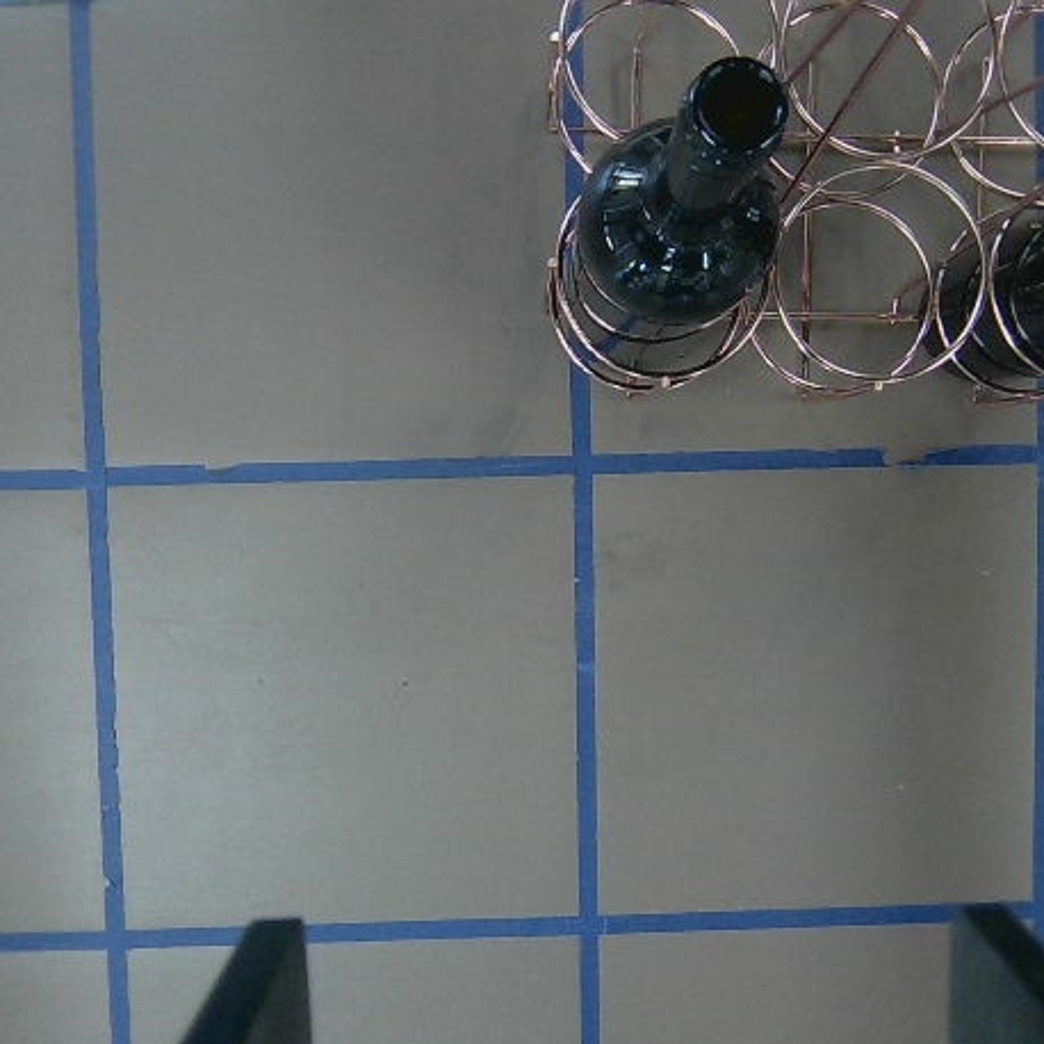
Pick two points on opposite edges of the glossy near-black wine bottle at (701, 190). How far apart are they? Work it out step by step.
Actual span ≈ 6.6 cm
Endpoints: (587, 181), (776, 196)
Apparent span = √((776 - 587)² + (196 - 181)²) = 190 px
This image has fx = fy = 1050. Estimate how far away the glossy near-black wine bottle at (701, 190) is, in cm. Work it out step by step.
Distance = focal length × actual span / apparent span = 1050 × 6.6 / 190 = 36.5 cm
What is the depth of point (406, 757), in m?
0.540
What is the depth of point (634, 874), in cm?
54.6
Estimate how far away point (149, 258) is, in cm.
52.2
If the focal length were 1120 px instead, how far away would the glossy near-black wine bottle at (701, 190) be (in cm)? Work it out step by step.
Distance = focal length × actual span / apparent span = 1120 × 6.6 / 190 = 38.9 cm
